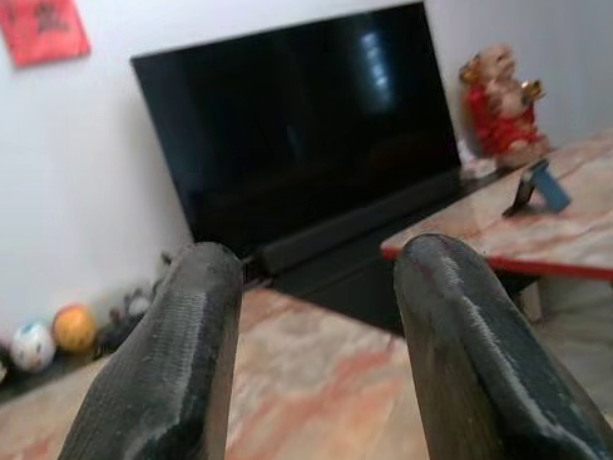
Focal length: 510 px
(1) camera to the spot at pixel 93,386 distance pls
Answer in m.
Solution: Approximately 0.064m
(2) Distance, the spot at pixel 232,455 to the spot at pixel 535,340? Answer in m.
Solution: Approximately 0.430m
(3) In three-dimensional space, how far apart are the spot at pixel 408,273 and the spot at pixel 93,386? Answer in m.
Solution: Approximately 0.059m
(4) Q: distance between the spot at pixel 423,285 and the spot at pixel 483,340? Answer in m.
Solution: Approximately 0.022m
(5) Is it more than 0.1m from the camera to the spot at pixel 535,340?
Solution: No
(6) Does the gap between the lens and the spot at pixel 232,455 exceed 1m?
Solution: No
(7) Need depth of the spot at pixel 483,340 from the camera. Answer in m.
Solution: Approximately 0.067m
